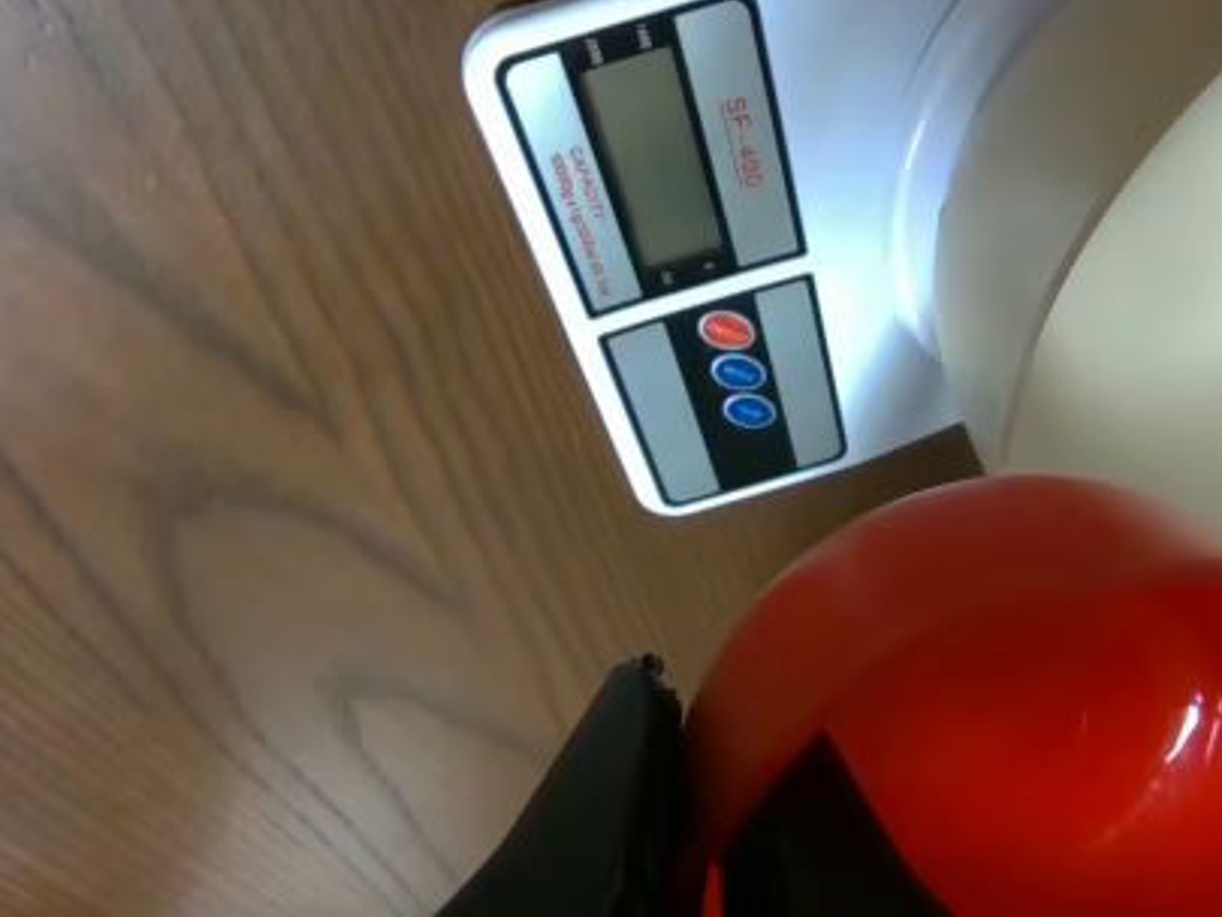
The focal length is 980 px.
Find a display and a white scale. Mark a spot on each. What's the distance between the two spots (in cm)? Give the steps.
Display: at (635, 101), depth ≈ 20.8 cm
White scale: at (731, 101), depth ≈ 21.3 cm
Gap across the image ≈ 2.1 cm
Depth gap = 21.3 - 20.8 = 0.5 cm
Straight-line distance = √(gap across the image² + depth gap²) = √(2.1² + 0.5²) = 2.2 cm
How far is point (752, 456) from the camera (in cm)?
28.2
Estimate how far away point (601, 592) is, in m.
0.325
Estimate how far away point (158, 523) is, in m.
0.258
